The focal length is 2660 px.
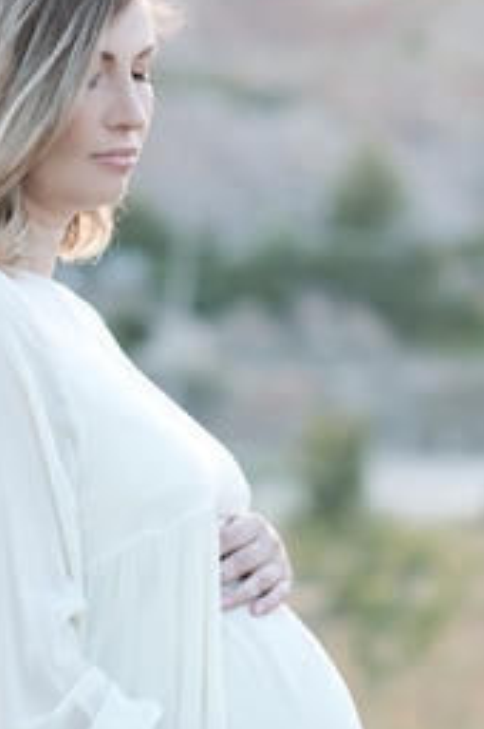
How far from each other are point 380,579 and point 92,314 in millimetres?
12193

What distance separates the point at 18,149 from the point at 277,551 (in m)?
0.58

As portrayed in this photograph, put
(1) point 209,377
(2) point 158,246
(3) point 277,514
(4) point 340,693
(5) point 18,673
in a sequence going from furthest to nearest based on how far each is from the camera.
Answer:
(2) point 158,246, (1) point 209,377, (3) point 277,514, (4) point 340,693, (5) point 18,673

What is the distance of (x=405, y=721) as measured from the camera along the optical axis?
1130 centimetres

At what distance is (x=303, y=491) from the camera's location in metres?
21.2

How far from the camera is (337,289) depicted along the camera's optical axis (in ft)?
111

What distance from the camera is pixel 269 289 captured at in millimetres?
32645

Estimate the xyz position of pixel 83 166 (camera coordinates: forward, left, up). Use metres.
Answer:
(2.63, 0.16, 0.20)

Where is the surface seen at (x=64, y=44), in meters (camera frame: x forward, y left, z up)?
(2.55, 0.17, 0.31)

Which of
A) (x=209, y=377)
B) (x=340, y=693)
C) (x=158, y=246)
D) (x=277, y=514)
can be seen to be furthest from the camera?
(x=158, y=246)

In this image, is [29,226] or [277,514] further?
[277,514]

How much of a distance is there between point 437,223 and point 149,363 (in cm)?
1103

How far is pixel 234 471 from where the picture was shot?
110 inches

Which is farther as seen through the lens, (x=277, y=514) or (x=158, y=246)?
(x=158, y=246)

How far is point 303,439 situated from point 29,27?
2026 centimetres

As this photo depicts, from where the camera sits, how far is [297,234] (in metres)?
35.9

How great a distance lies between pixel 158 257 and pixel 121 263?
2.12ft

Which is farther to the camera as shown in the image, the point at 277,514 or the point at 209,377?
the point at 209,377

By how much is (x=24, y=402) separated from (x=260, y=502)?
19.4 meters

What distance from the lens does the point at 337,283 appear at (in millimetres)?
33826

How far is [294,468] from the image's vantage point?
21856mm

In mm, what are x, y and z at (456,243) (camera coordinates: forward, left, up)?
(36994, -2995, 1686)

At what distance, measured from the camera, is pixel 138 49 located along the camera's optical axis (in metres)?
2.64
